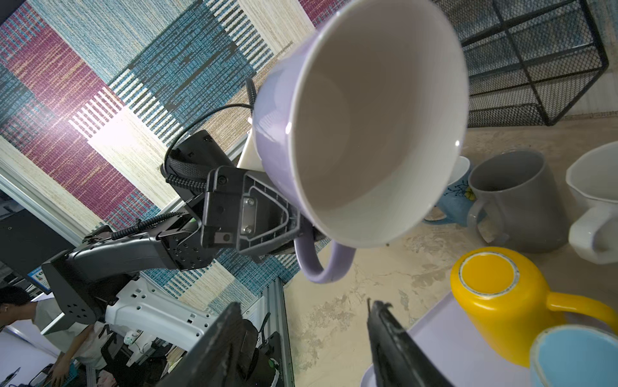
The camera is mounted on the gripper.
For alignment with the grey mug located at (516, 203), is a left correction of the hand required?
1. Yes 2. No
2
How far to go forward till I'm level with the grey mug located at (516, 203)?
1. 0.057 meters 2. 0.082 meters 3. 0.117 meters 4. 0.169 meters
4
